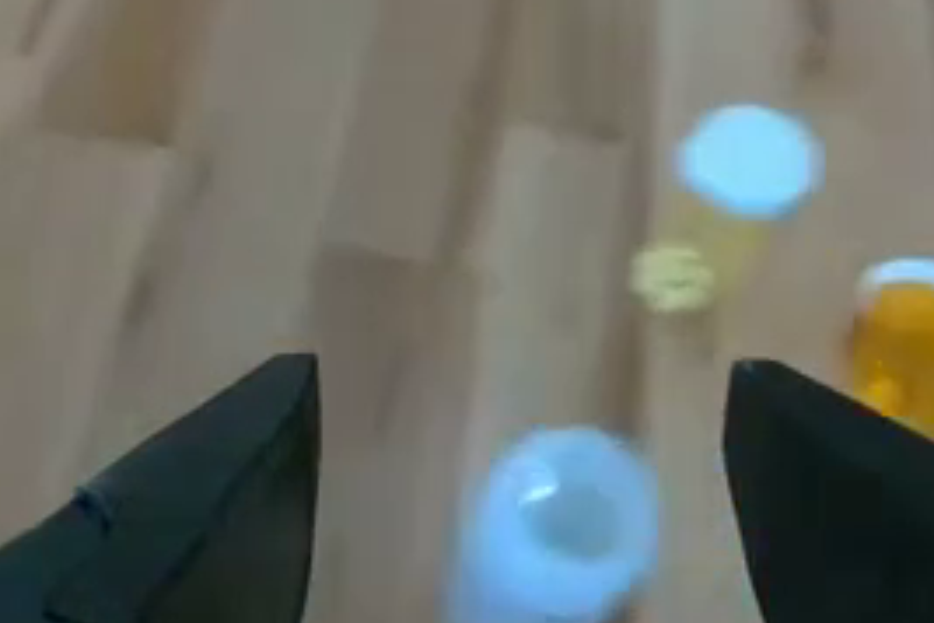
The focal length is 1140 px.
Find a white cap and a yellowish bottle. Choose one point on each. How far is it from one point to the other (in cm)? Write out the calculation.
White cap: pixel (750, 159), depth: about 25.1 cm
Yellowish bottle: pixel (911, 295), depth: about 28.7 cm
Difference across the image: about 6.0 cm
Depth difference = 28.7 - 25.1 = 3.6 cm
Distance = sqrt(difference across the image^2 + depth difference^2) = sqrt(6.0^2 + 3.6^2) = 7.0 cm
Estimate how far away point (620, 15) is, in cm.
35.2
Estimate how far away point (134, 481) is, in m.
0.077
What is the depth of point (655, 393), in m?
0.288
